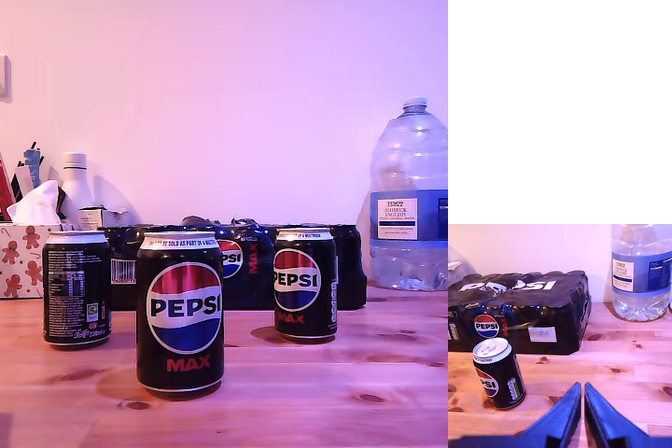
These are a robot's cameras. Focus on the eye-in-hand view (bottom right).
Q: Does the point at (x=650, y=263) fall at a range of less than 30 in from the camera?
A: Yep.
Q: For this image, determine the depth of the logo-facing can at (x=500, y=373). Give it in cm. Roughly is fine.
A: Approx. 37 cm.
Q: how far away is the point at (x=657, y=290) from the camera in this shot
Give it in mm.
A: Approx. 548 mm.
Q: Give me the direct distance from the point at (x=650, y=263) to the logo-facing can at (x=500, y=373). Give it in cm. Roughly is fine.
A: Approx. 40 cm.
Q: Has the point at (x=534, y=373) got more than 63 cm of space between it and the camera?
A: Nope.
